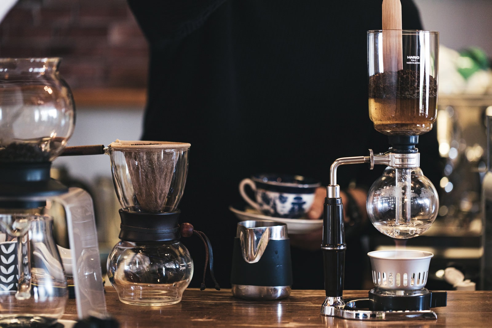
End to end, the white saucer spans about 13.0 centimeters.
Measured along its longest side, the glass coffee pot near (150, 223) is about 19.8 centimeters.
The real-world length of the blue and white teacup comes to approximately 11.0 centimeters.
In this image, the depth of the siphon coffee maker near (397, 182) is roughly 96.6 centimeters.
From the blue and white teacup near (280, 194) to the siphon coffee maker near (397, 182) it is 26.7 centimeters.
The real-world length of the siphon coffee maker near (397, 182) comes to approximately 36.1 centimeters.
The span of the cloth coffee filter from edge to edge is 8.7 centimeters.
